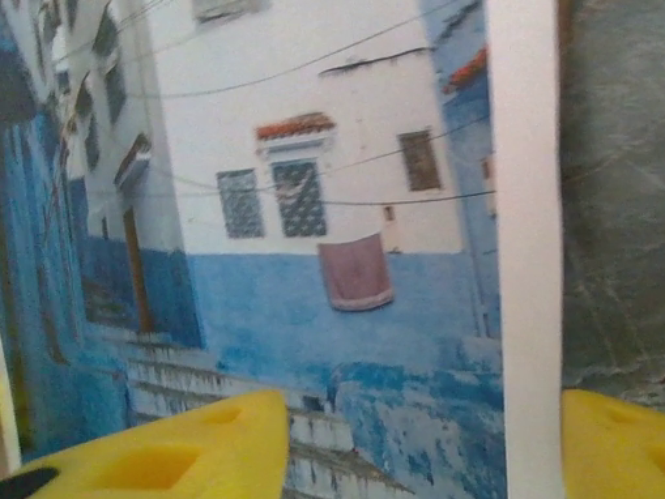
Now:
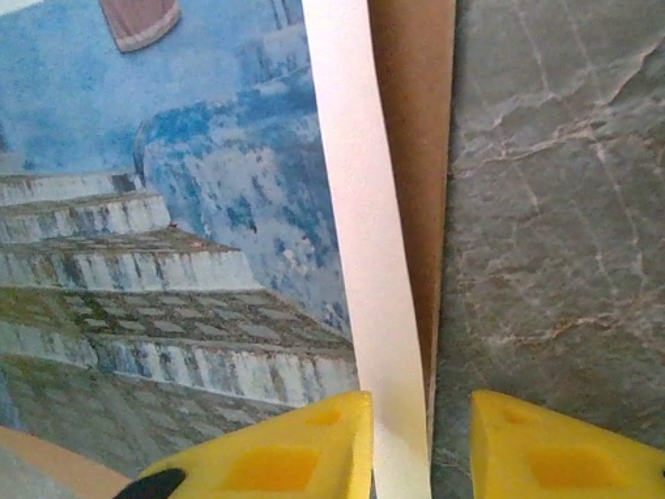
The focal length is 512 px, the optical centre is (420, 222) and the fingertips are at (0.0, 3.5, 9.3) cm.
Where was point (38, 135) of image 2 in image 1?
[238, 346]
